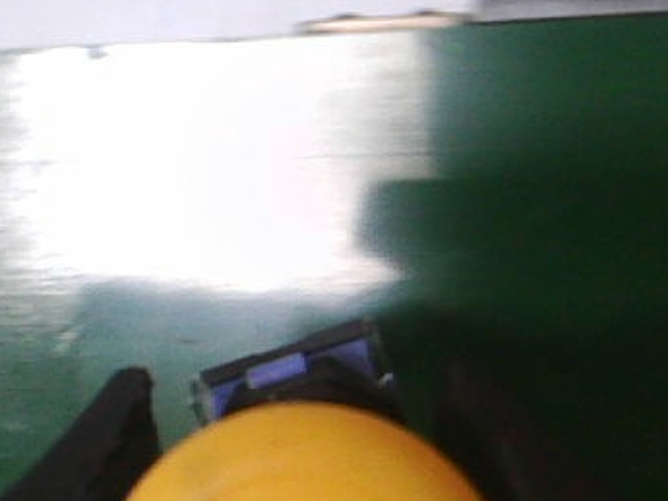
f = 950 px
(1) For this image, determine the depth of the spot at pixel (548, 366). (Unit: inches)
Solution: I'd say 6.9in.
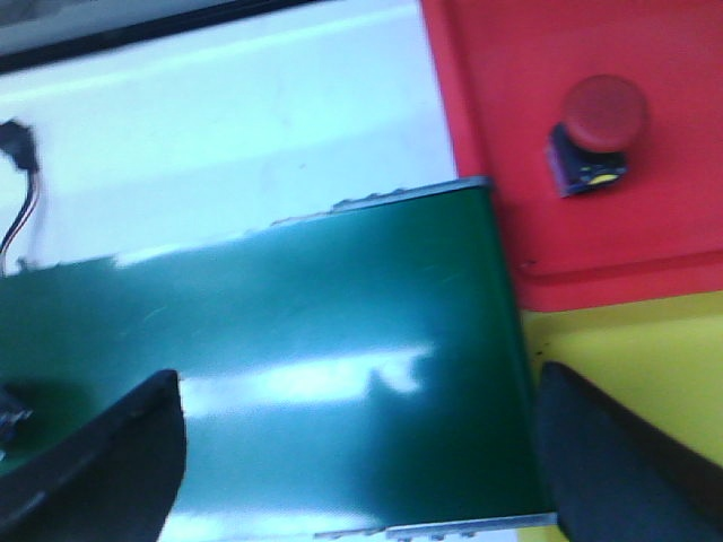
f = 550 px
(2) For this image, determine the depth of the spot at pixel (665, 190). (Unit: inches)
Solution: I'd say 12.6in.
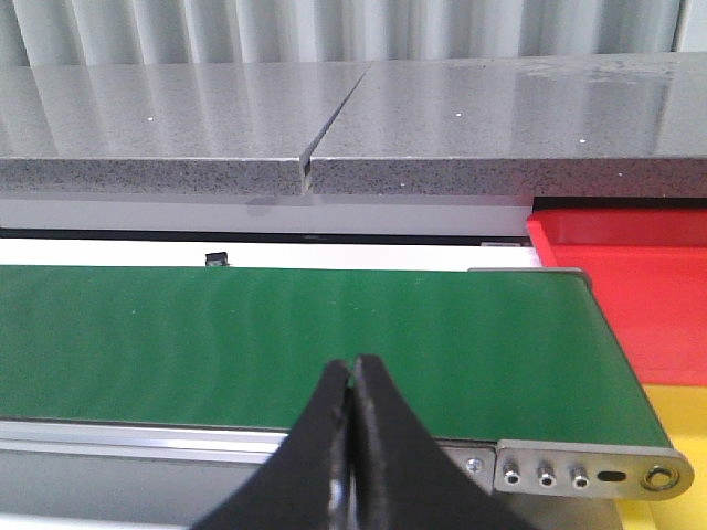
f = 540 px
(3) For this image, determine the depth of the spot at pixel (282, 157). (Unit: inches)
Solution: I'd say 20.8in.
